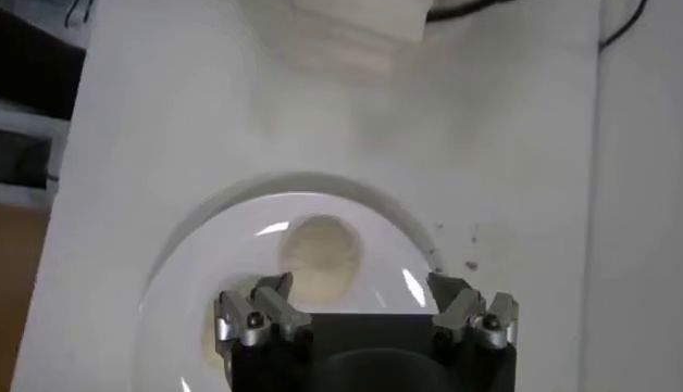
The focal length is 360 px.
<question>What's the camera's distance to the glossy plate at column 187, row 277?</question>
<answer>34.5 centimetres</answer>
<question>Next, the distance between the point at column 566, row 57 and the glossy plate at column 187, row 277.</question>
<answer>50.9 centimetres</answer>
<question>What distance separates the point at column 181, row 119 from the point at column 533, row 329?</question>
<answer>45.8 centimetres</answer>
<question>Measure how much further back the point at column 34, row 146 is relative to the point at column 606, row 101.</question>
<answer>37.2 centimetres</answer>
